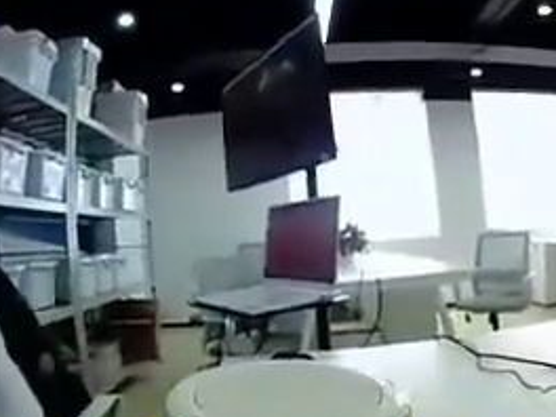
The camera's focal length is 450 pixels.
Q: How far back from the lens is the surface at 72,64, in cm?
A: 256
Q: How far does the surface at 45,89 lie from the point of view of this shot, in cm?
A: 214
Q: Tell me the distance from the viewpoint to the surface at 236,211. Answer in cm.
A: 477
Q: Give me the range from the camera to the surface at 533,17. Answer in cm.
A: 350
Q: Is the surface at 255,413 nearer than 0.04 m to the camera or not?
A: no
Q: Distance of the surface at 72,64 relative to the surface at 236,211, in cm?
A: 258
